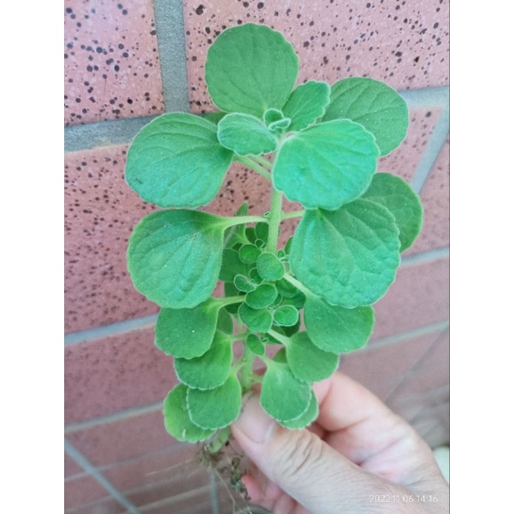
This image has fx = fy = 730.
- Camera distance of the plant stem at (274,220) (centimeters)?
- 29.9 centimeters
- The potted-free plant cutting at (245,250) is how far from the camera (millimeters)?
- 314 millimeters
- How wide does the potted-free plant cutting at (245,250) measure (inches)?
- 4.4 inches
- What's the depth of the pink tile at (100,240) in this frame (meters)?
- 0.385 meters
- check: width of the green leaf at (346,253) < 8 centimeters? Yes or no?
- Yes
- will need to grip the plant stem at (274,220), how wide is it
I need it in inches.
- 0.2 inches
